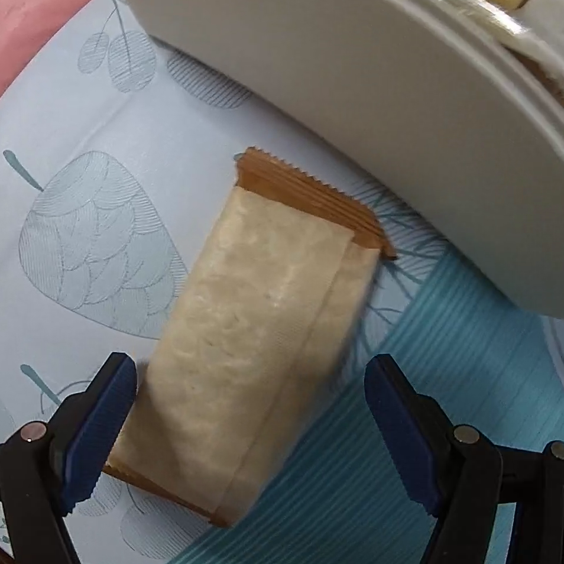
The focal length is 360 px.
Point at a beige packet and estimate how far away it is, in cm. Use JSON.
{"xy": [263, 316], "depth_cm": 11.3}
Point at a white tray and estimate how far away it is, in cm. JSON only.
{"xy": [315, 25], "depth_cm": 6.3}
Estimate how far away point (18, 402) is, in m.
0.12
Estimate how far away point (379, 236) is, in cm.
11.1
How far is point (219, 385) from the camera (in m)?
0.11
